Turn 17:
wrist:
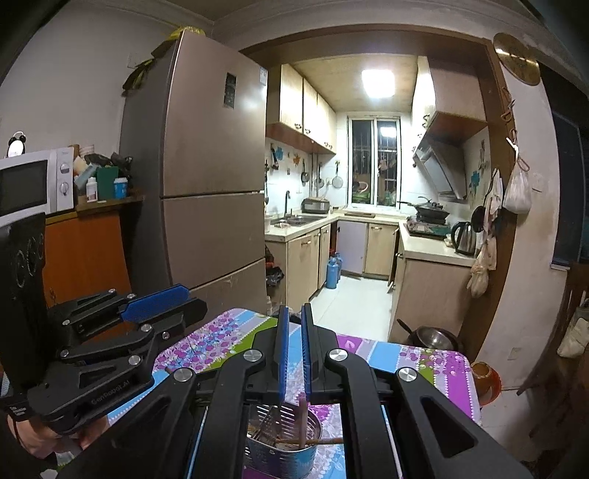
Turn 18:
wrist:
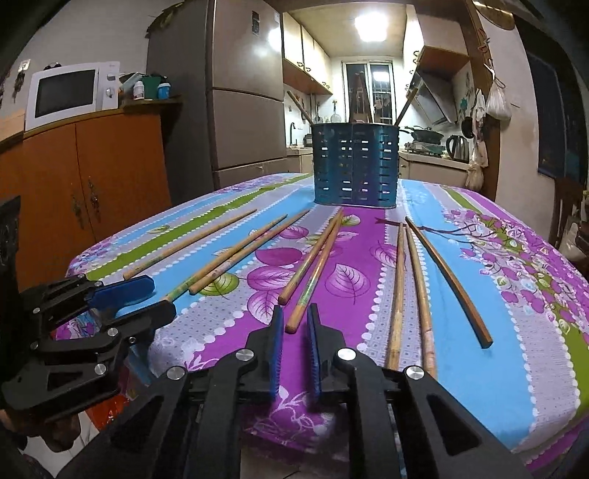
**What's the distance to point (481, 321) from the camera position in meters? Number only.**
0.11

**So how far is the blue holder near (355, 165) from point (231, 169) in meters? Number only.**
0.69

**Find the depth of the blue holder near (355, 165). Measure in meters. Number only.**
0.34

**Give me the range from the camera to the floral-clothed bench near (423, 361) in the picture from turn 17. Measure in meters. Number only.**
0.47

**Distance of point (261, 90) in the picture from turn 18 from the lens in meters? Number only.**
0.92

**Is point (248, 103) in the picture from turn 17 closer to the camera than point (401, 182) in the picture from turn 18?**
no

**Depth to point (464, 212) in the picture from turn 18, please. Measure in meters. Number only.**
0.31

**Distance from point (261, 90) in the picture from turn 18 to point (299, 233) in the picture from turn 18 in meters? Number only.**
1.04

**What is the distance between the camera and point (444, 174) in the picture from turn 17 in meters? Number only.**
1.50

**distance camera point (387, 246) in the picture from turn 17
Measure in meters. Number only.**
2.63

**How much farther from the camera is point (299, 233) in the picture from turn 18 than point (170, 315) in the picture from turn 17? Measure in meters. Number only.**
0.14

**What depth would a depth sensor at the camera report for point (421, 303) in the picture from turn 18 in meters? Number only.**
0.14

